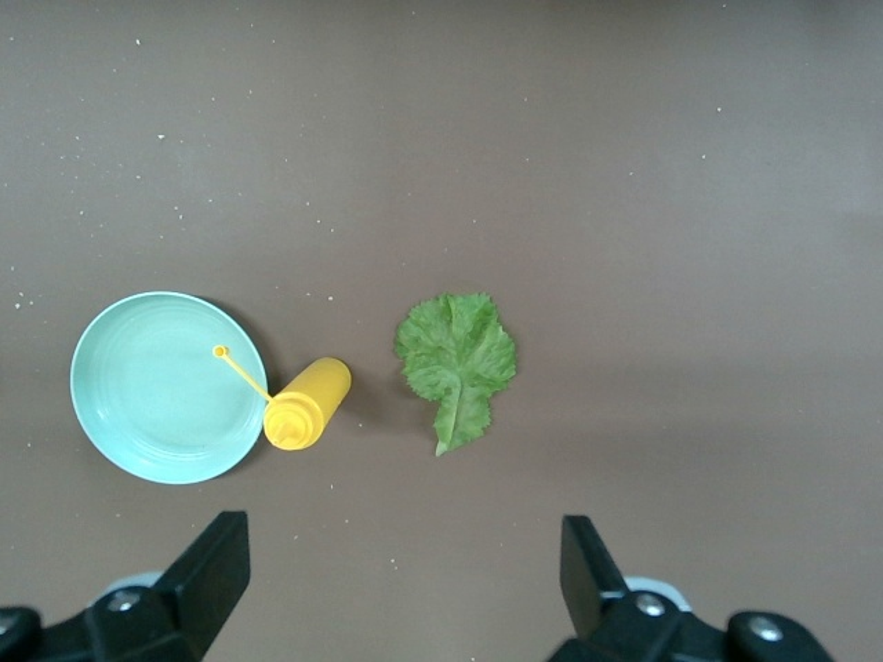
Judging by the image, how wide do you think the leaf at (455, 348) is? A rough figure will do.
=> 11 cm
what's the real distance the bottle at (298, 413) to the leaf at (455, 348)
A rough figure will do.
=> They're about 19 cm apart.
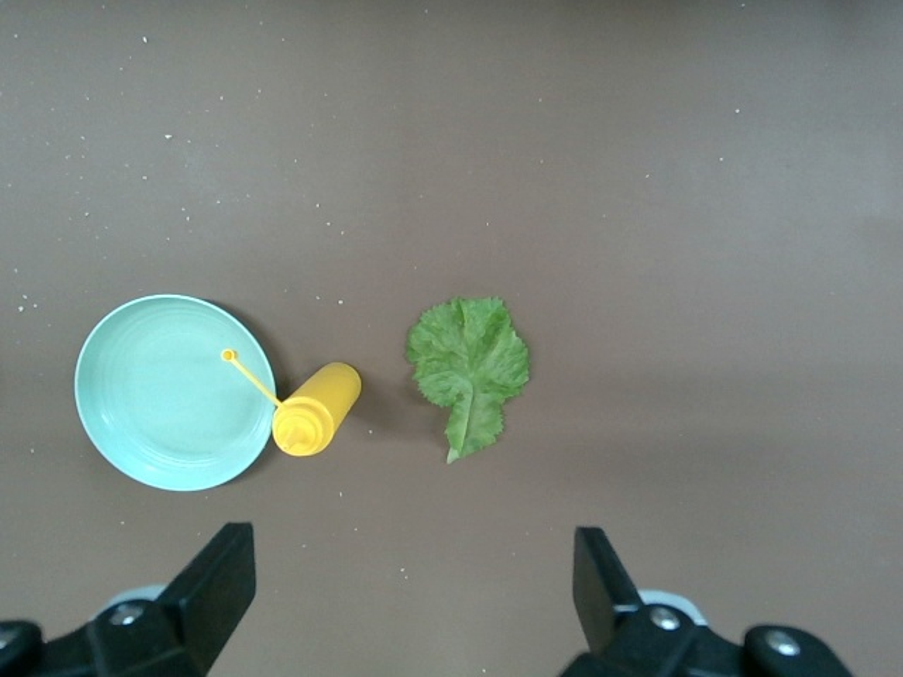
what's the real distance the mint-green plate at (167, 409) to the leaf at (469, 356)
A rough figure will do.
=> They're about 31 cm apart.
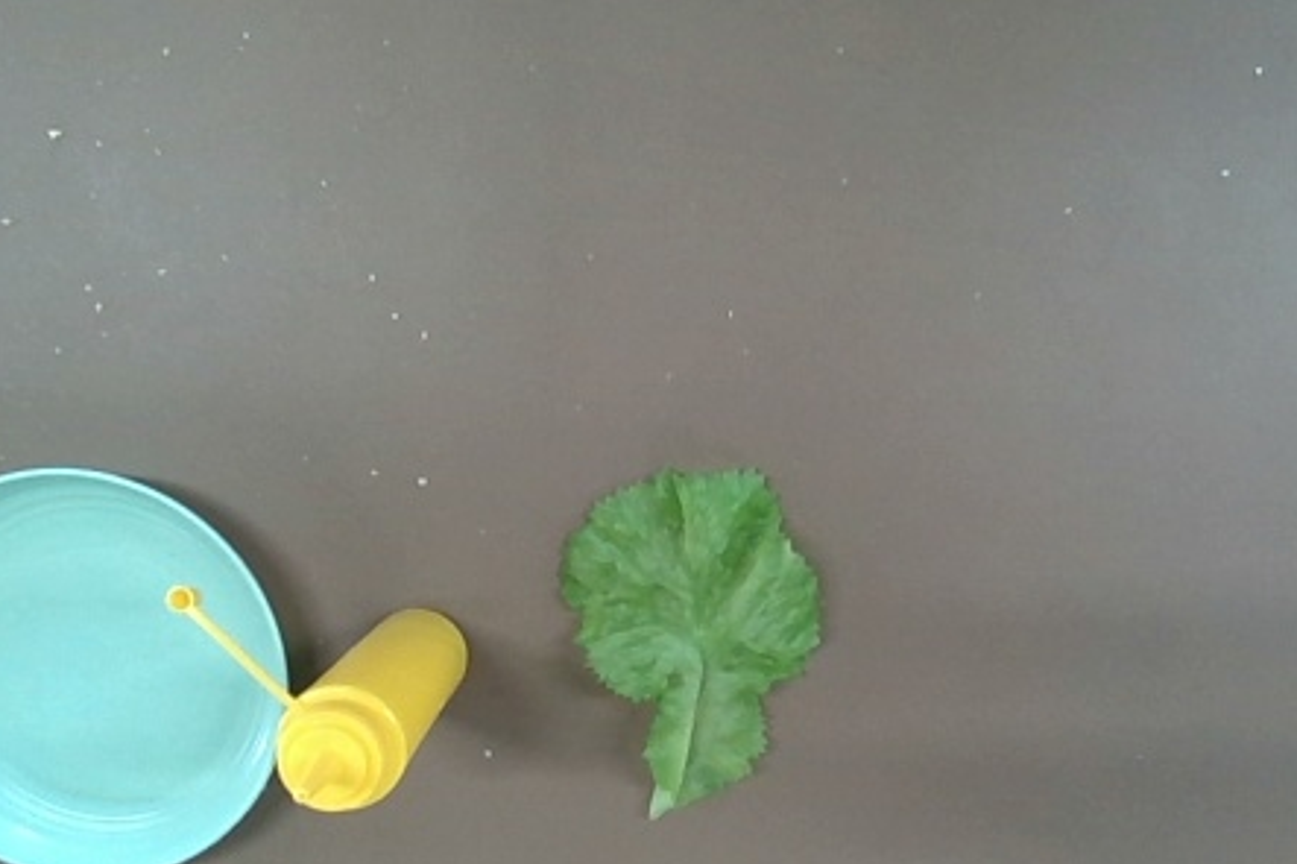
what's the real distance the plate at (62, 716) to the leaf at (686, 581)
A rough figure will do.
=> They're about 31 cm apart.
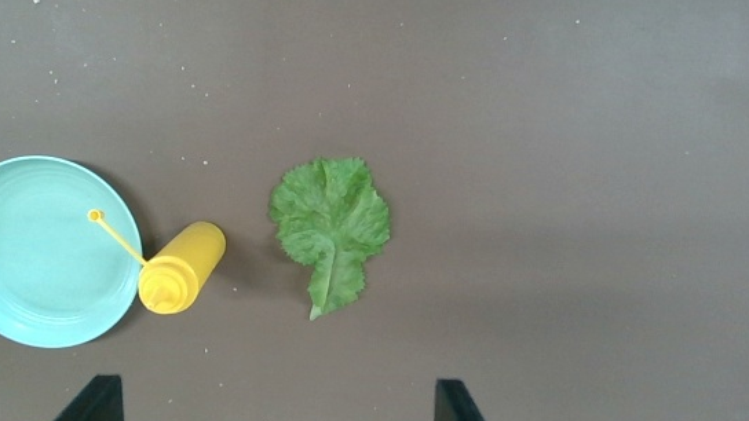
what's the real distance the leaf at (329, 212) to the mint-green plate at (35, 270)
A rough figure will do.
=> They're about 31 cm apart.
